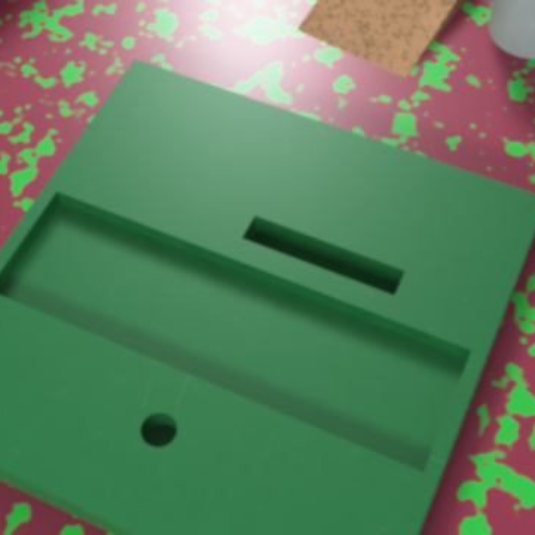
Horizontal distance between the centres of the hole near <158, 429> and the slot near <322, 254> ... 77 mm
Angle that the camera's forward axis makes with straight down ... 32°
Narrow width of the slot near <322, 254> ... 10 mm
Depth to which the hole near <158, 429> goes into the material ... 8 mm
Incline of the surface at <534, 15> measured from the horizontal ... 89°
